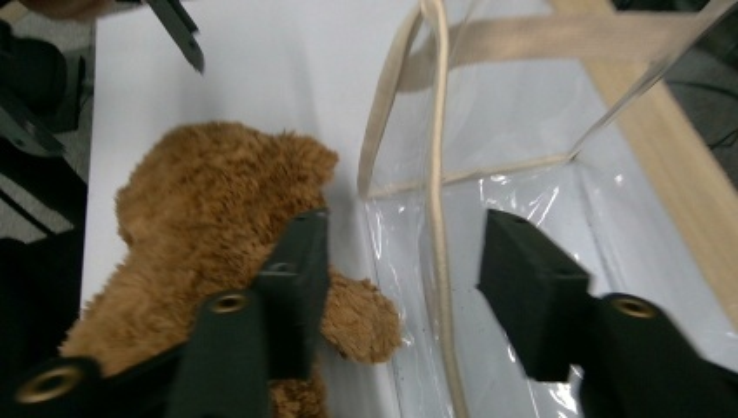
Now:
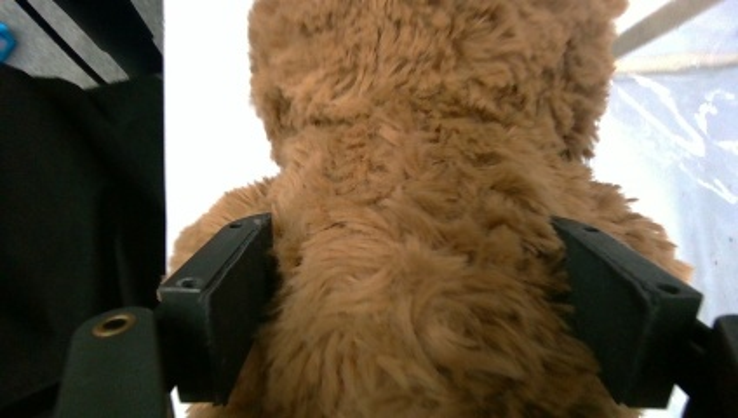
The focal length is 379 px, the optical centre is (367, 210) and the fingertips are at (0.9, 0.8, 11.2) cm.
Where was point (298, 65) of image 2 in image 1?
[131, 216]
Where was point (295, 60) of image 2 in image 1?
[130, 214]
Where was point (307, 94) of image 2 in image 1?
[136, 230]
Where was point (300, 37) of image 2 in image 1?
[132, 203]
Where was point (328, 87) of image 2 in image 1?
[143, 225]
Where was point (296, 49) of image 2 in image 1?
[131, 209]
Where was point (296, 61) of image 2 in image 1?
[131, 215]
